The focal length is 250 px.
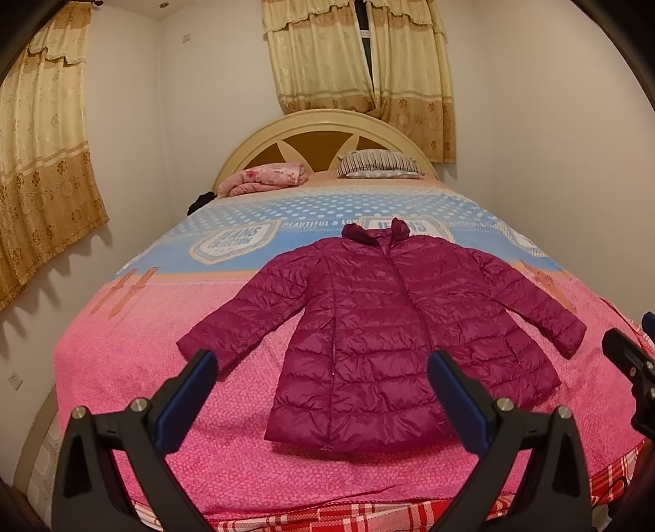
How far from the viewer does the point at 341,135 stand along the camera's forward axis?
1.729m

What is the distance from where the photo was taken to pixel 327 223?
0.886 metres

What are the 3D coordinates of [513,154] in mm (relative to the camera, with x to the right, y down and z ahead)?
(1534, -980, 1365)

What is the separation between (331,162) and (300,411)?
190.9 cm

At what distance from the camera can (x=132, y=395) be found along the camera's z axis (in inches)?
12.04

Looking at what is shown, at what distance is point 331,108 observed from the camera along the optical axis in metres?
1.634

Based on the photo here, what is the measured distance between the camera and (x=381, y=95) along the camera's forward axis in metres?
1.532

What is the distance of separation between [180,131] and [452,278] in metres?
2.426

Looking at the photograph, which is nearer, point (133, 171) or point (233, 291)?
point (233, 291)

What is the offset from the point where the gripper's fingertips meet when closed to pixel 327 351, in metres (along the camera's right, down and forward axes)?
(0.010, 0.075, 0.235)

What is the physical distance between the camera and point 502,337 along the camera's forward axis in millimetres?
339

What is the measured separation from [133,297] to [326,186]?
3.963ft

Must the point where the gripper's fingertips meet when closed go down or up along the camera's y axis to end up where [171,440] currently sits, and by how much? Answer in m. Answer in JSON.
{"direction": "down", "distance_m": 0.020}

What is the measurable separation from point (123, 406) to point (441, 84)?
249.3 centimetres

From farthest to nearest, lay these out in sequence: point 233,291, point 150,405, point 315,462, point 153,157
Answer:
1. point 153,157
2. point 233,291
3. point 315,462
4. point 150,405

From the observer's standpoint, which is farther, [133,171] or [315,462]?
[133,171]

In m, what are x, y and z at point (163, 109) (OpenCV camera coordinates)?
(-1.481, -1.591, 1.616)

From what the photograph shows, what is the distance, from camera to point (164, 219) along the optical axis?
6.414 feet

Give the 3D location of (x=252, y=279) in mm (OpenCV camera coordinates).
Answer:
(-154, 4, 556)

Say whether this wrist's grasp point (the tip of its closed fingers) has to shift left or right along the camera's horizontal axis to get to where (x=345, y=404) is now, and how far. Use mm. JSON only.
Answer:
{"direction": "right", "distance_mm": 33}

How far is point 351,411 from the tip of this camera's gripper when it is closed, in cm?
20.6

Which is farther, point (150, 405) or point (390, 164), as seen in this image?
point (390, 164)

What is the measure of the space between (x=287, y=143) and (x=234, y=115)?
0.557 m

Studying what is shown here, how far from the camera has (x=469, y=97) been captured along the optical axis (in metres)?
1.443

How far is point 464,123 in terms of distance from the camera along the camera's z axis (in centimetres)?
158.4

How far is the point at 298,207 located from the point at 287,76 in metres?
1.360

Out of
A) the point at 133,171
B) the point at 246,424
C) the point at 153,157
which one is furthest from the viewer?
the point at 153,157
